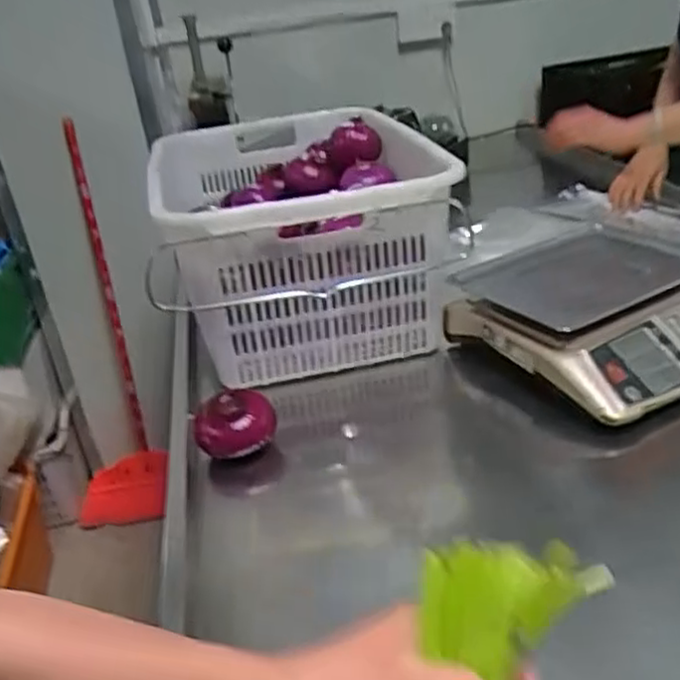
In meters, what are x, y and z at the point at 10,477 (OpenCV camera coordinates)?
(-0.824, 0.344, 1.800)

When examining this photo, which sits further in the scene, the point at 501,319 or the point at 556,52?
the point at 556,52

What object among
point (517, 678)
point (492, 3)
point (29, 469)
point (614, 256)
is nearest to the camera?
point (517, 678)

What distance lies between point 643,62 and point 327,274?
5.049 ft

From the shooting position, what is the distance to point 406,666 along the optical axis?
328 millimetres

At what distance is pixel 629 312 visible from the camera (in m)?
1.006

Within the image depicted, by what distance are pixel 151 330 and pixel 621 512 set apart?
1.314 metres

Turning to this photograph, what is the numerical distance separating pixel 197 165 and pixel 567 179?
97.6cm

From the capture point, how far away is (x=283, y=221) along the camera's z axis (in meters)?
0.907

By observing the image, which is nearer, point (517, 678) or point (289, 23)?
point (517, 678)

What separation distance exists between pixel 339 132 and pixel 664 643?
0.945 m

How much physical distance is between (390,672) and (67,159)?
5.361 ft

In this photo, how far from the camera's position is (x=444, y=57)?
5.988ft

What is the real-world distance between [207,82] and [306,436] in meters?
1.057

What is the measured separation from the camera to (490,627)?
0.335 m

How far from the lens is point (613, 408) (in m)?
0.914

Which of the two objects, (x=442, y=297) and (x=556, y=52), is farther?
(x=556, y=52)

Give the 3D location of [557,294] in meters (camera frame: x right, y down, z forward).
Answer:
(0.346, -0.072, 1.145)

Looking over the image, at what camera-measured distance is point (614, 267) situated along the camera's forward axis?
111.2 centimetres

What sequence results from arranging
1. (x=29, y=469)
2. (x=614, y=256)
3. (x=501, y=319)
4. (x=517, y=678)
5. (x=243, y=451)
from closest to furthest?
(x=517, y=678), (x=243, y=451), (x=501, y=319), (x=614, y=256), (x=29, y=469)

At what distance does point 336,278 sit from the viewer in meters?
0.978

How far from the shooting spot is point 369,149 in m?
1.279

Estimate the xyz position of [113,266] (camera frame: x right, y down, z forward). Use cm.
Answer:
(-56.1, -18.1, 178.3)
